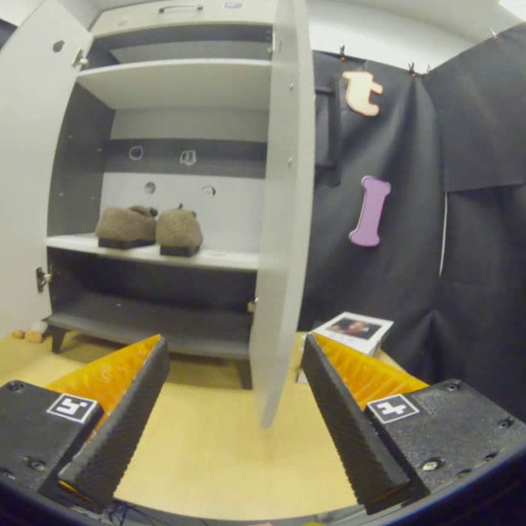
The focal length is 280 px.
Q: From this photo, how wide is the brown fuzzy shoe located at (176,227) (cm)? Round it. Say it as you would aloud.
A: eight centimetres
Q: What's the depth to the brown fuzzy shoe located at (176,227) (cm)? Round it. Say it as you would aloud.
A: forty-five centimetres
